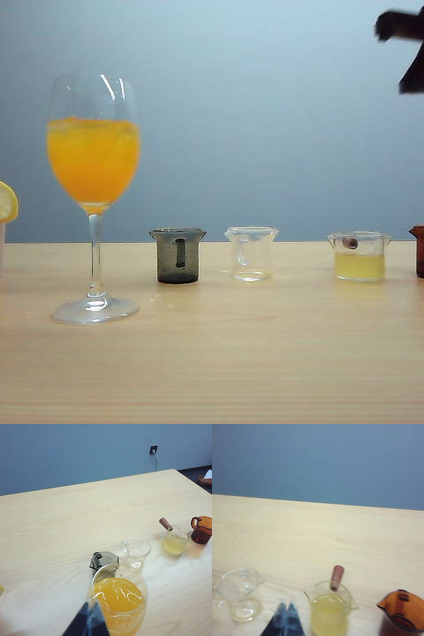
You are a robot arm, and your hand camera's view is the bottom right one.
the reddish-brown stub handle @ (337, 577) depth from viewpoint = 32.4 cm
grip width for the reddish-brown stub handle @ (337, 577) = 1.7 cm
